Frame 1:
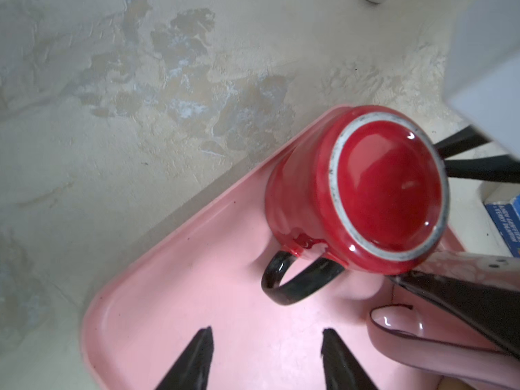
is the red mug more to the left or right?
right
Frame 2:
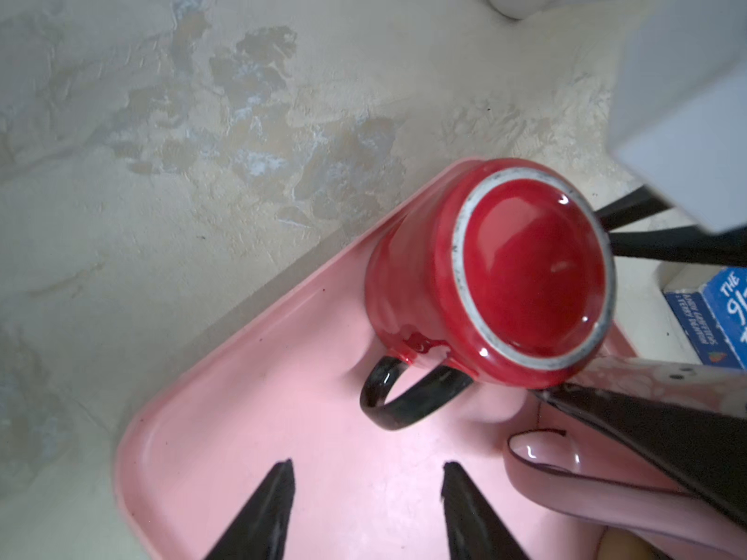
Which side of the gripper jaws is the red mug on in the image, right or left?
right
